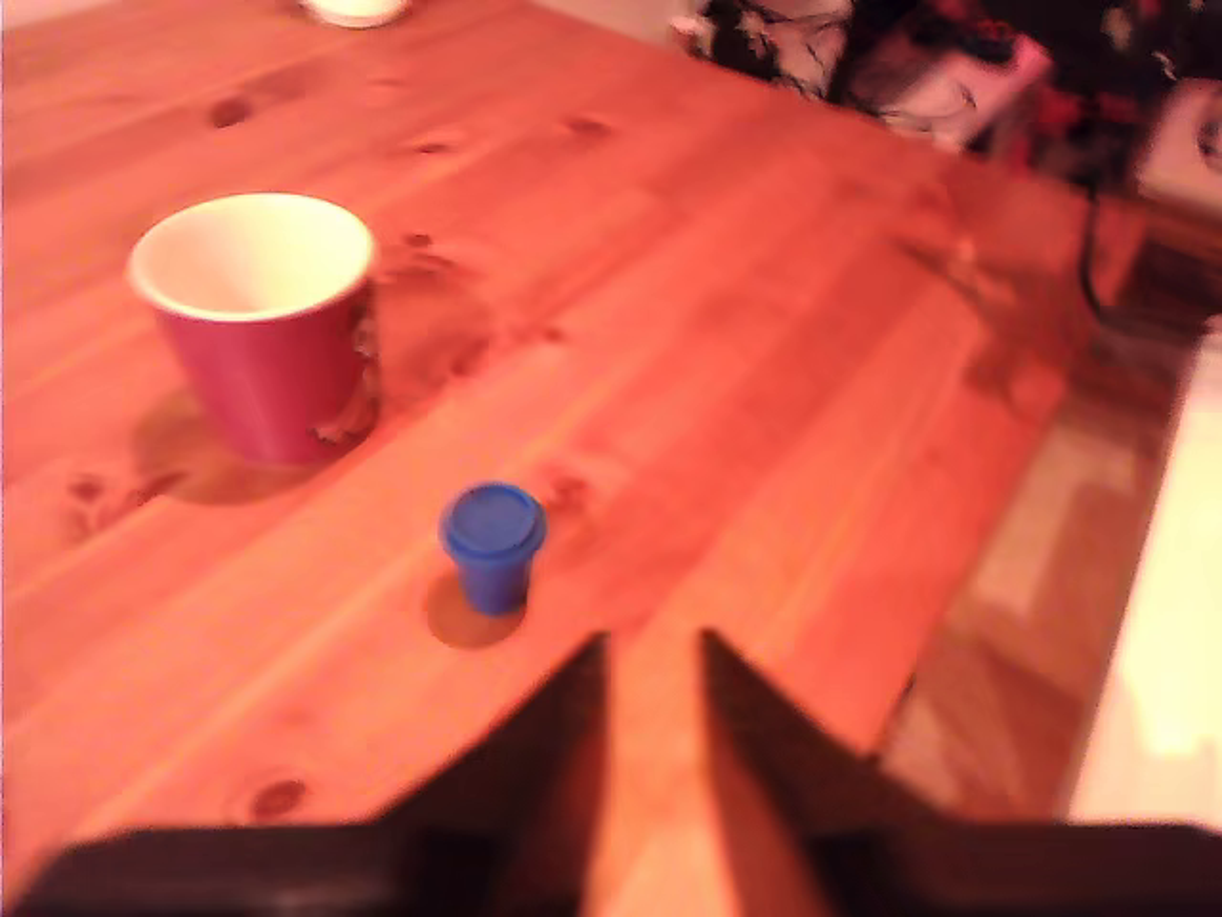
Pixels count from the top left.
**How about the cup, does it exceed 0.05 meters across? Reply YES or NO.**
YES.

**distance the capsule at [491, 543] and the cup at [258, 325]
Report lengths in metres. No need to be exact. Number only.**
0.11

